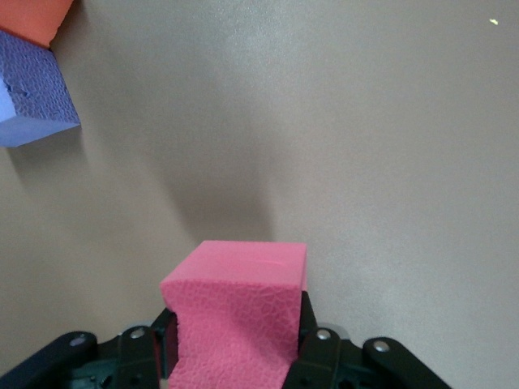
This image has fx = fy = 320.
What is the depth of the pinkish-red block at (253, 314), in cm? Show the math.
Physical size ≈ 5.1 cm
Endpoints: (177, 314), (299, 314)
Size in pixels = 299 − 177 = 122 px
Depth = focal length × physical size ÷ size in pixels = 320 × 5.1 ÷ 122 = 13.4 cm
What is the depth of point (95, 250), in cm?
26.8
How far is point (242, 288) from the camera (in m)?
0.12
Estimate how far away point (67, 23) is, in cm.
24.3
